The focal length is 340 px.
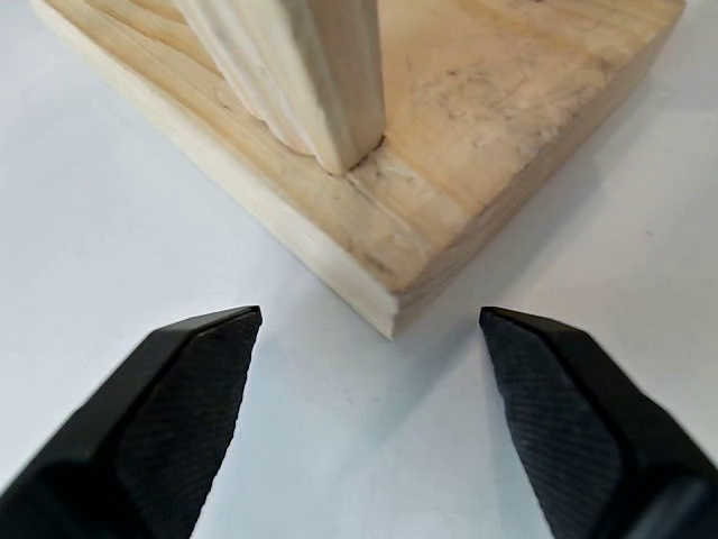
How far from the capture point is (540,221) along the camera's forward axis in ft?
0.381

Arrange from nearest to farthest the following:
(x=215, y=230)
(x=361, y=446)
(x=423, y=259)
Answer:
1. (x=423, y=259)
2. (x=361, y=446)
3. (x=215, y=230)

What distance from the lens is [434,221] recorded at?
0.076 m

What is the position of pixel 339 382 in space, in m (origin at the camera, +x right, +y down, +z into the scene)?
(-0.008, 0.027, 0.102)

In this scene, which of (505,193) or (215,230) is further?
(215,230)

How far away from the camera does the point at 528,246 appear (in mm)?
113

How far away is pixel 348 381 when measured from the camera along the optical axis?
0.334 feet

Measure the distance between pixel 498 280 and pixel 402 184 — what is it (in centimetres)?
5.1

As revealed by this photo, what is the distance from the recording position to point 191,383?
0.066m

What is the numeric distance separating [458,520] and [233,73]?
116 mm

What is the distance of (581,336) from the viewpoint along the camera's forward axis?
68mm

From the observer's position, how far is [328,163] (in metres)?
0.078

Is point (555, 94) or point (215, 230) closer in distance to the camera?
point (555, 94)

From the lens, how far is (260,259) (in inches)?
4.76

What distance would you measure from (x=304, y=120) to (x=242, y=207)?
6.7 cm

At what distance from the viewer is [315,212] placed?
0.081m

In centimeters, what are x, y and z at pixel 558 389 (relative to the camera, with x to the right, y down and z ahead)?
(3.6, 1.8, 6.4)

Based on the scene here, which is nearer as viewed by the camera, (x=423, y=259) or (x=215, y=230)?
(x=423, y=259)

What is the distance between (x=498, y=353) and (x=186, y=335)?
0.070 metres

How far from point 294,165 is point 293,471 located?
0.268ft

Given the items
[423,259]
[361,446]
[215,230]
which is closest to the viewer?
[423,259]

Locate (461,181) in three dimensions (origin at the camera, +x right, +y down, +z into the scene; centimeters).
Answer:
(2.2, -2.6, 7.9)

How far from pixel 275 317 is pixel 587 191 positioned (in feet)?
0.380
